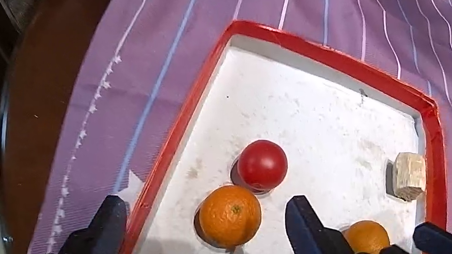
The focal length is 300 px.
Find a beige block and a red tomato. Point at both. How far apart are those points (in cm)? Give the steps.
Beige block: pixel (409, 177), depth: about 18.3 cm
Red tomato: pixel (262, 167), depth: about 17.8 cm
Difference in the image plane: about 11.5 cm
Depth difference = 18.3 - 17.8 = 0.5 cm
Straight-line distance = sqrt(difference in the image plane^2 + depth difference^2) = sqrt(11.5^2 + 0.5^2) = 11.5 cm
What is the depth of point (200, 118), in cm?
22.0
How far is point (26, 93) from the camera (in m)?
0.26
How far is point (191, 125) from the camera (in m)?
0.21
